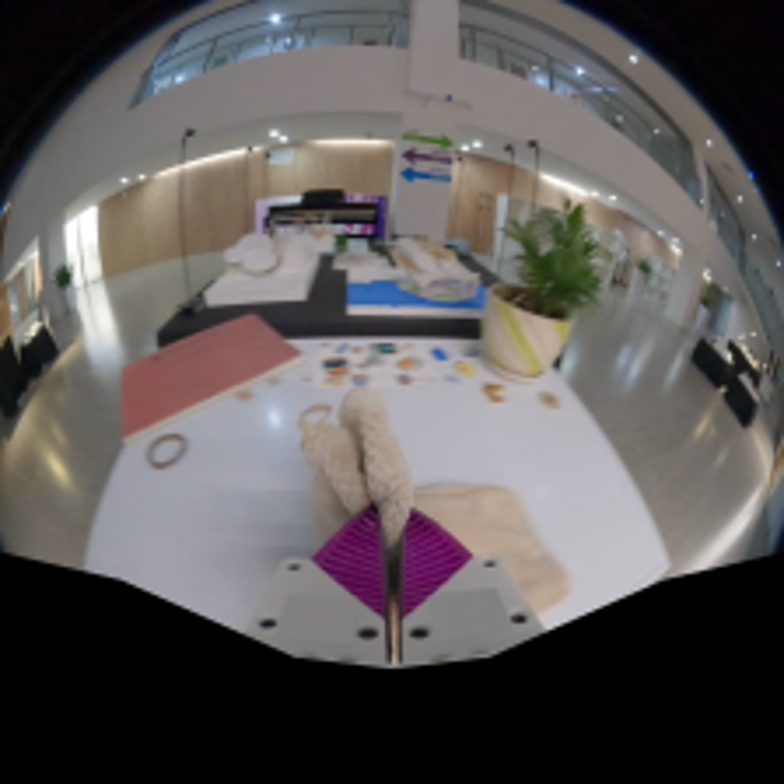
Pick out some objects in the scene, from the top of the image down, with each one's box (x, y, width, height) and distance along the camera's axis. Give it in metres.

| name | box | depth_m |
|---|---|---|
| potted green plant | [483, 200, 119, 182] | 0.469 |
| blue folder | [346, 280, 140, 32] | 0.856 |
| red board | [122, 315, 179, 123] | 0.473 |
| small colorful piece | [483, 385, 21, 17] | 0.527 |
| beige cloth | [413, 483, 157, 129] | 0.305 |

